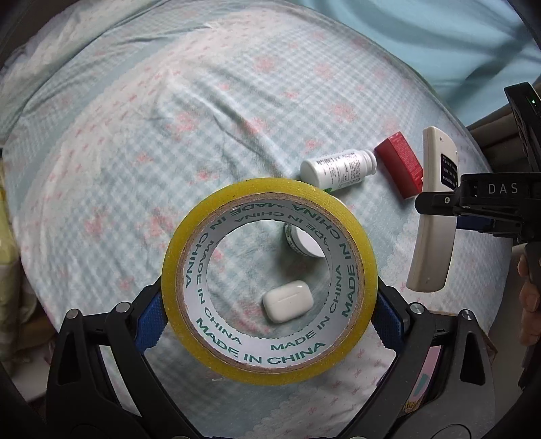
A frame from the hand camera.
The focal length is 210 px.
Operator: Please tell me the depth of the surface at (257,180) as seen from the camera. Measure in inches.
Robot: The surface at (257,180) sits about 3.6 in away.
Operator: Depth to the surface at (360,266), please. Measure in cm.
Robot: 8.6 cm.
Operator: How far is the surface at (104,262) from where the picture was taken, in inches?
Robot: 8.3 in from the camera.
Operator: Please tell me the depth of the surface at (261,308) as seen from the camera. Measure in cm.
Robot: Around 23.6 cm.
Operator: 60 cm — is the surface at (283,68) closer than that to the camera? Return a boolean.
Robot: true
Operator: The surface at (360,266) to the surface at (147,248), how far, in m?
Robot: approx 0.244 m
